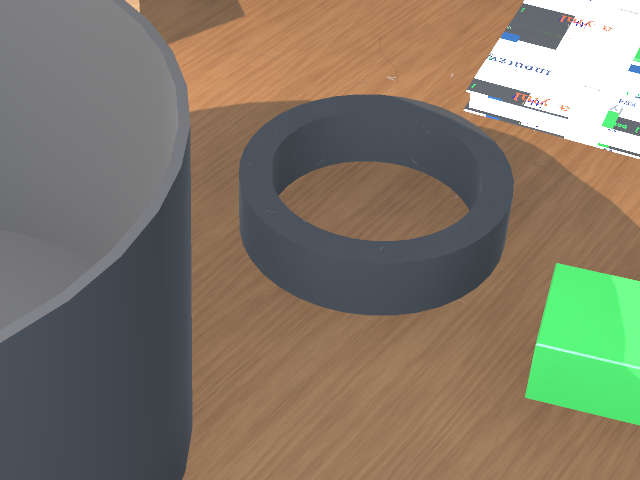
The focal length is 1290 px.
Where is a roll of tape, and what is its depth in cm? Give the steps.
Location: (368, 264)
Opposite edges: (239, 205), (511, 205)
Size in the image = 511 - 239 = 272 px
Real size ≈ 9.5 cm
Distance = focal length * real size / size in the image = 1290 * 9.5 / 272 = 45.1 cm
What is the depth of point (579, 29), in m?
0.566
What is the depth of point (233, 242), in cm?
46.6
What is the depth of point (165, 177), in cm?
30.7
